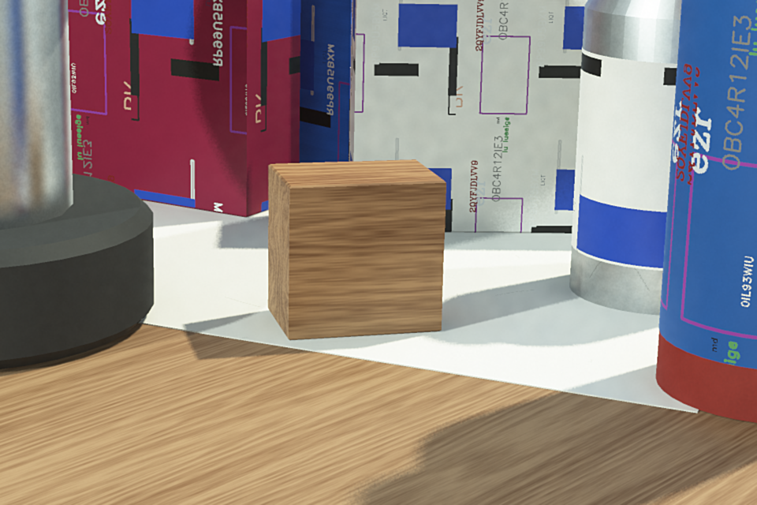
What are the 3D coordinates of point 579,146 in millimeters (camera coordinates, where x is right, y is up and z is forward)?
(67, 35, 544)

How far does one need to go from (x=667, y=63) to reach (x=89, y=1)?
0.26 metres

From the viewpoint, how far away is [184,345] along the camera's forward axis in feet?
1.62

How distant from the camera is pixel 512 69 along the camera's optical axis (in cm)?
61.5

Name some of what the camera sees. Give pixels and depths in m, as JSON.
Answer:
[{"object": "block", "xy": [356, 248], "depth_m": 0.496}]

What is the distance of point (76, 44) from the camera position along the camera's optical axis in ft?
2.20

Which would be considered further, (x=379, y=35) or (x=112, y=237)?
(x=379, y=35)

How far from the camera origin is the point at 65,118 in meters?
0.50

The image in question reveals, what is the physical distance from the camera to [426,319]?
508 millimetres

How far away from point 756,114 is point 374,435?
0.13 metres

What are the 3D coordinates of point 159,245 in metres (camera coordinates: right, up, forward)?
(-0.080, 0.002, 0.602)

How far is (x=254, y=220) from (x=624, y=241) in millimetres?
170

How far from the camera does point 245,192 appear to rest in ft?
2.11

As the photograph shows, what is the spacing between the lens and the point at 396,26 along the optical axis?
608 mm

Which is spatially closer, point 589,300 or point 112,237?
point 112,237

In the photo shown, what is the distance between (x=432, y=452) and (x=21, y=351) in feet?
0.42

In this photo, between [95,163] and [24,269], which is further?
[95,163]

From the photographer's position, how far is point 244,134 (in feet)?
2.09
